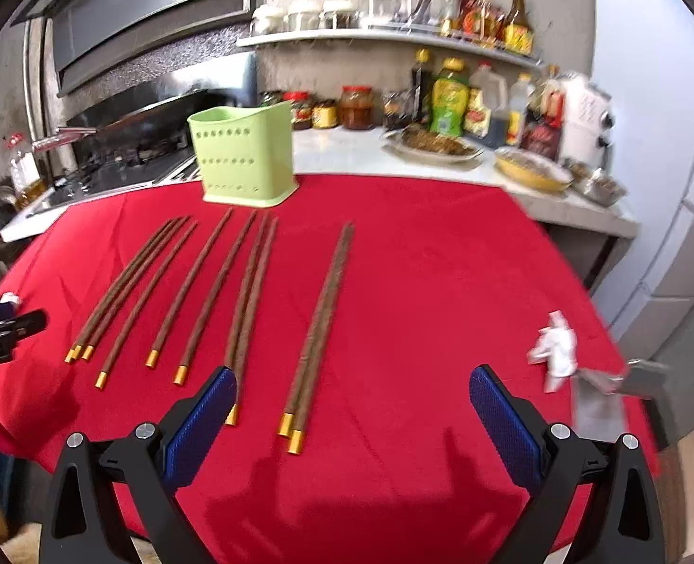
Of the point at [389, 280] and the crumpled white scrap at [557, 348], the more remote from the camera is the point at [389, 280].
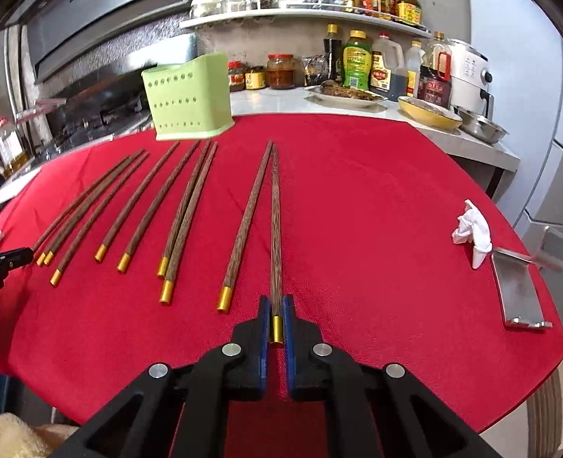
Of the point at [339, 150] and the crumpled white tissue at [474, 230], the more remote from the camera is the point at [339, 150].
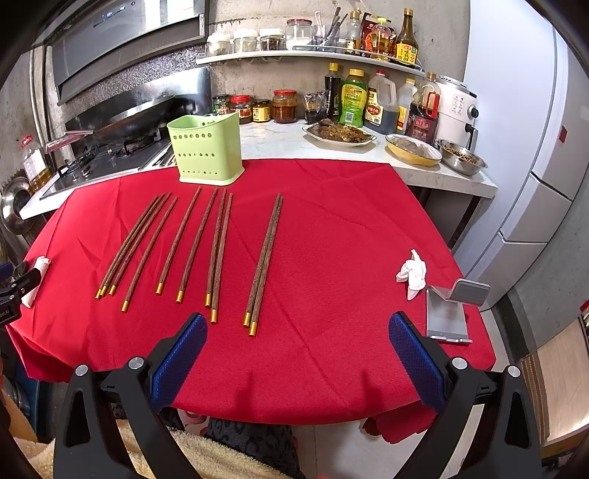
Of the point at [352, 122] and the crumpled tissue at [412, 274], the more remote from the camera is the point at [352, 122].
